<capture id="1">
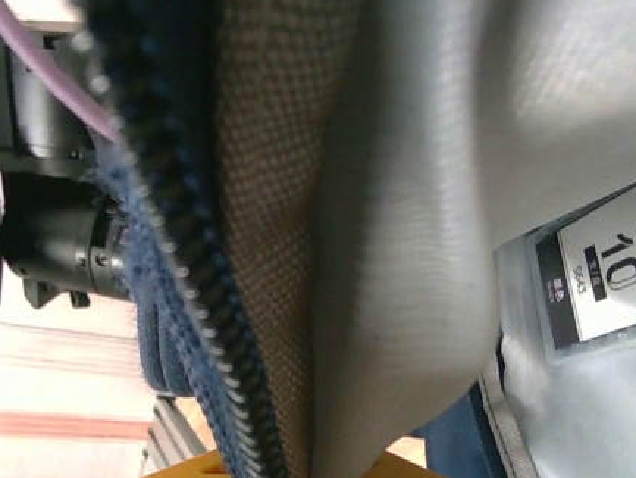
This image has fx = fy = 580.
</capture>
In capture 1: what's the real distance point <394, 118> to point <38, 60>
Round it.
21 centimeters

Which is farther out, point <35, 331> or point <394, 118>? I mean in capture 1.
point <35, 331>

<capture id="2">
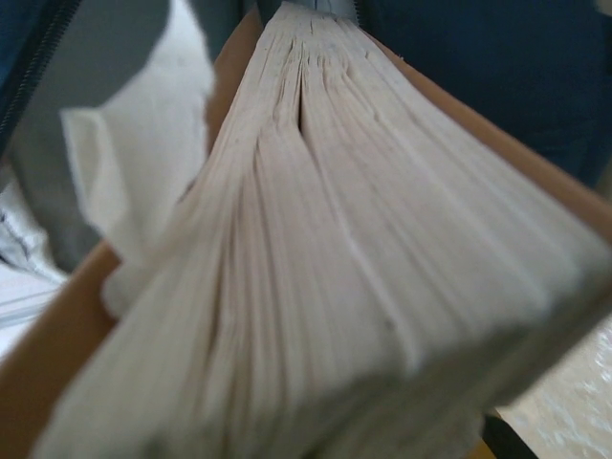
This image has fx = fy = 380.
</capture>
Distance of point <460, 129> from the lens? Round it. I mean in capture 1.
7 centimeters

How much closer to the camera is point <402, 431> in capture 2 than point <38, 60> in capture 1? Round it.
17 centimeters

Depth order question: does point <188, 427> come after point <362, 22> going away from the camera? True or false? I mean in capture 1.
true

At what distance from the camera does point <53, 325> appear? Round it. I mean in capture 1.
65 centimeters

